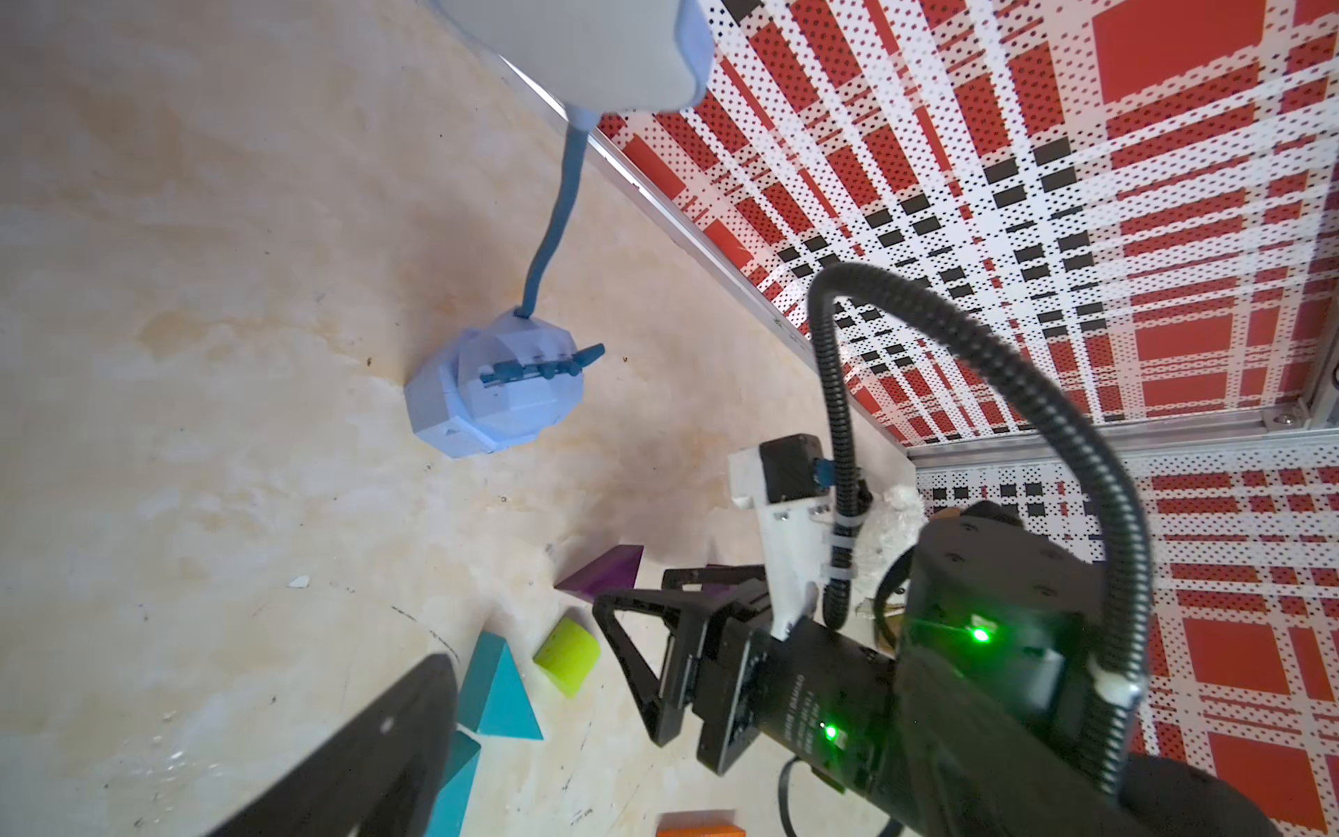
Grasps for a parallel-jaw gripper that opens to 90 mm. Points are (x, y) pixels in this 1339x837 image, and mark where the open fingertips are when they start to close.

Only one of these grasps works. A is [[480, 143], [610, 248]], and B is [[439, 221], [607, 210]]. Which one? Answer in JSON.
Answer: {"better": "A", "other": "off_balance"}

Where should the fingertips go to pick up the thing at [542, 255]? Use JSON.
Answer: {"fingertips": [[471, 222], [582, 435]]}

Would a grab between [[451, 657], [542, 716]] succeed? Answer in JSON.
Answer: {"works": true}

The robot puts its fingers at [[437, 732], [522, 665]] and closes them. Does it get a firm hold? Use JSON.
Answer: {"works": true}

